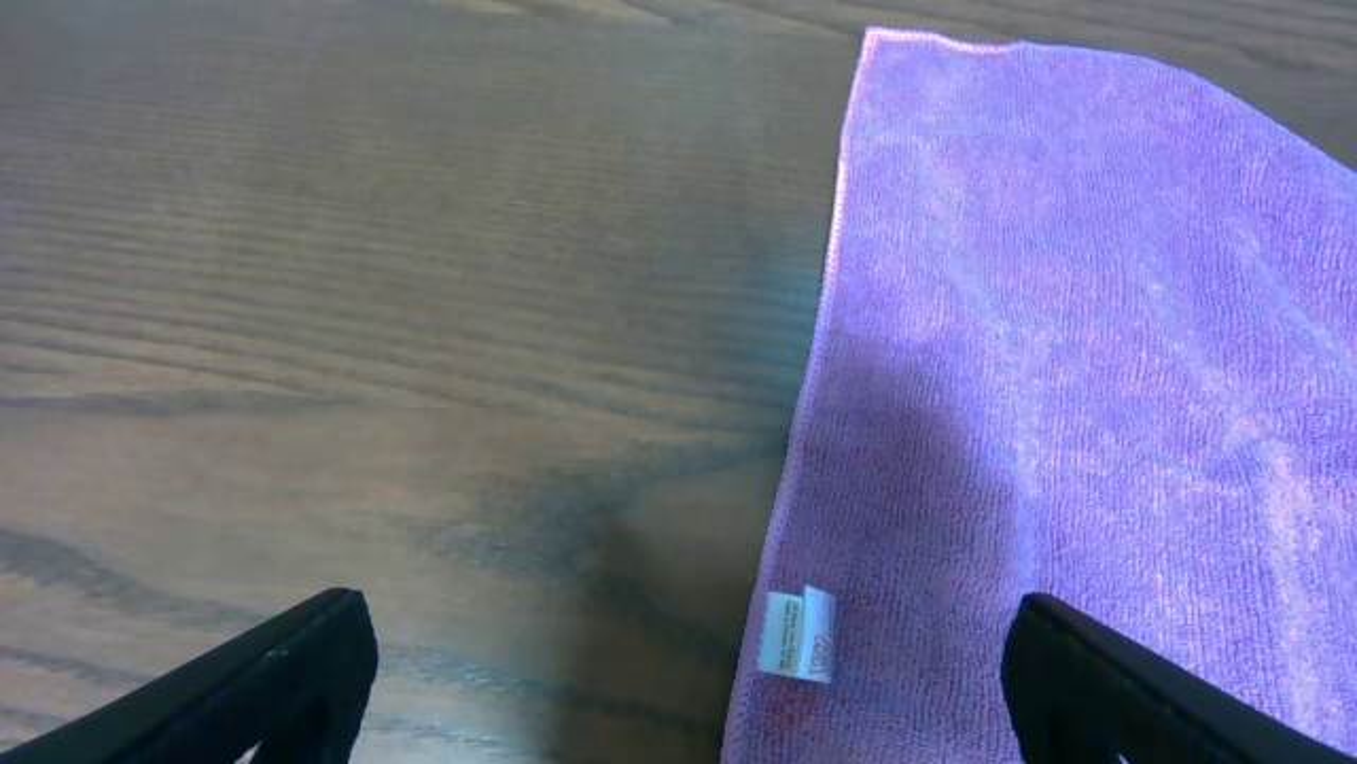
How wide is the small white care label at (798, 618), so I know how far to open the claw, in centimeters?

1.8 centimeters.

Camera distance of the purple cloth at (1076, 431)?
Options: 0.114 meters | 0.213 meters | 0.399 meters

0.213 meters

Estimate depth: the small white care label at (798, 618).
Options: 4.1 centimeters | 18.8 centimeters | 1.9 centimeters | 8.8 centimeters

18.8 centimeters

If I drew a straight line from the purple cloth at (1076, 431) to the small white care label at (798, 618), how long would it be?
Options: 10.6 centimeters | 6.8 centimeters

10.6 centimeters

